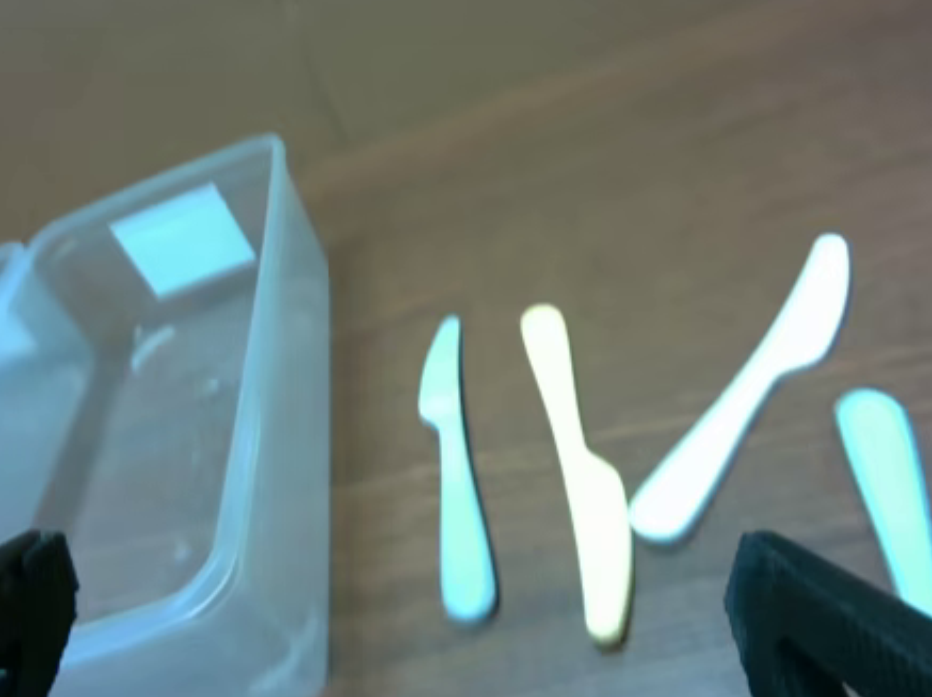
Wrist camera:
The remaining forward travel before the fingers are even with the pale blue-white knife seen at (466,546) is 15 cm.
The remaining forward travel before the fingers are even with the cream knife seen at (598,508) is 15 cm.
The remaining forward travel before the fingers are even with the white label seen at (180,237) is 38 cm.
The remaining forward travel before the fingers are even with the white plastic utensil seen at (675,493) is 15 cm.
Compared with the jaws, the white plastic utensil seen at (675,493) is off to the right.
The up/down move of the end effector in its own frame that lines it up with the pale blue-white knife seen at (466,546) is 14 cm down.
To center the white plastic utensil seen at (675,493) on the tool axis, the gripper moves 11 cm right and 10 cm down.
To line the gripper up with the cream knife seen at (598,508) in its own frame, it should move 8 cm right and 11 cm down.
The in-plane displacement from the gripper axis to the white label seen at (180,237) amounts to 15 cm left and 8 cm down.
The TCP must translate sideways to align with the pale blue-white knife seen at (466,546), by 3 cm right.
